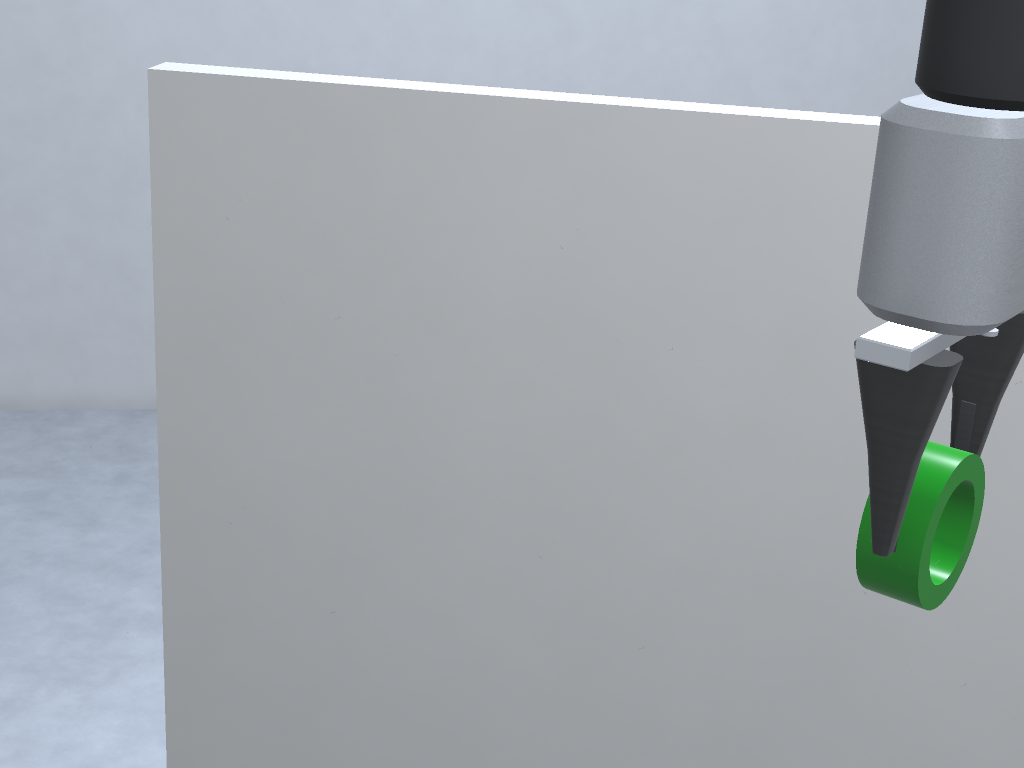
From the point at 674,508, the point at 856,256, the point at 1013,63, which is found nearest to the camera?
the point at 1013,63

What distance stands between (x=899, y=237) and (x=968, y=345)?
74 millimetres

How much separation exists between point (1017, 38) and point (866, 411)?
0.102 m

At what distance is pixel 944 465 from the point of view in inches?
16.58

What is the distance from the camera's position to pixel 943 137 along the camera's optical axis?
369 millimetres

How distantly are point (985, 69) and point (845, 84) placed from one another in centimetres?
262.8

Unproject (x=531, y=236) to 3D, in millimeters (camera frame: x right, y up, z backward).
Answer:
(7, 56, -570)

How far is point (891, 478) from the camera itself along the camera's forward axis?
1.315 ft

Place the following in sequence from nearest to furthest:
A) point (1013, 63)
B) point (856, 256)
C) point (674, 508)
point (1013, 63), point (856, 256), point (674, 508)

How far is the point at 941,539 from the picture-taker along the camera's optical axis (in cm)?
45.0

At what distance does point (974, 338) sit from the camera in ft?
1.442

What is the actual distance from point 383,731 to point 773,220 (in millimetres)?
281

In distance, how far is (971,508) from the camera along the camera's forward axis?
44.4 centimetres

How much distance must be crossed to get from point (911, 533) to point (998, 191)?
0.332 ft

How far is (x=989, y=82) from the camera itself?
0.375 meters

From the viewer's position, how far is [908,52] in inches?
114.03

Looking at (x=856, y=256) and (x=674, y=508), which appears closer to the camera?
(x=856, y=256)

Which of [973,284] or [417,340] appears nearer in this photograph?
[973,284]

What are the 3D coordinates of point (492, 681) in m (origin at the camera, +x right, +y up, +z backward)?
(-0.008, -0.127, -0.638)

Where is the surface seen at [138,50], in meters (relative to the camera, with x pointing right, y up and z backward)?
(-0.669, 0.598, -2.667)

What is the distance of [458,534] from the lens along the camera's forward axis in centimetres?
61.6

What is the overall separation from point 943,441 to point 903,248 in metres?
0.212

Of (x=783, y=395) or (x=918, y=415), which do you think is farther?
(x=783, y=395)
